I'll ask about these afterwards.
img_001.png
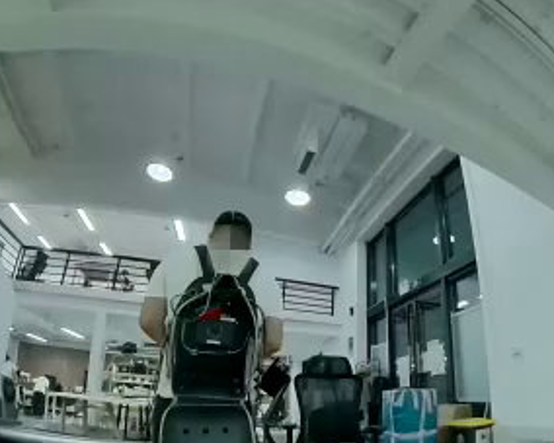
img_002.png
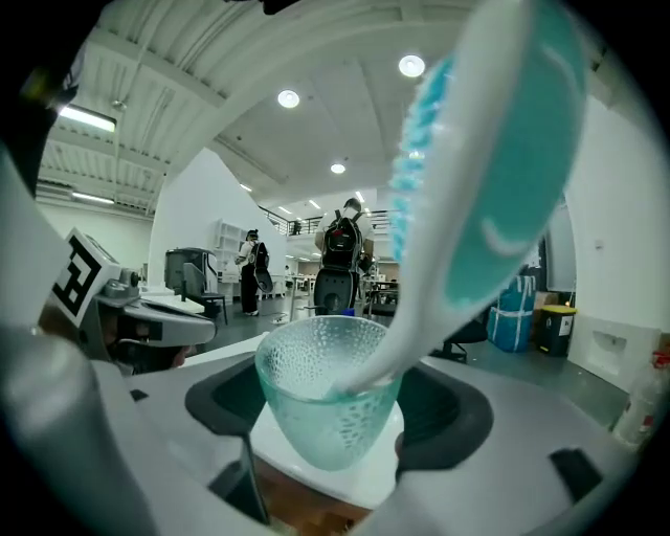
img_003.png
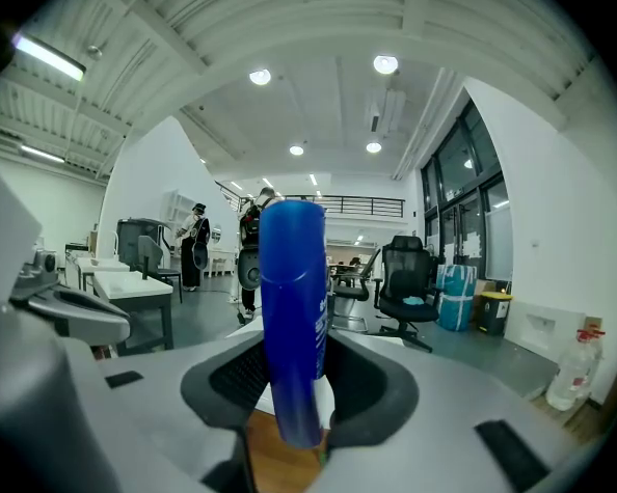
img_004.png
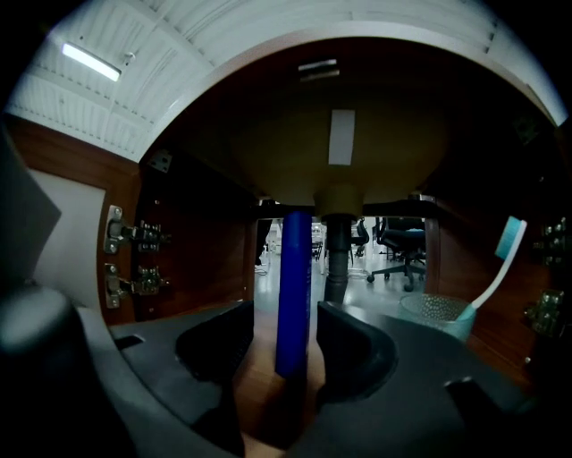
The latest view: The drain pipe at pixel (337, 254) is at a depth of 0.2 m.
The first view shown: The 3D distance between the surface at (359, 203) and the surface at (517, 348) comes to 4.3 m.
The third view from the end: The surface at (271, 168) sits 5.8 m from the camera.
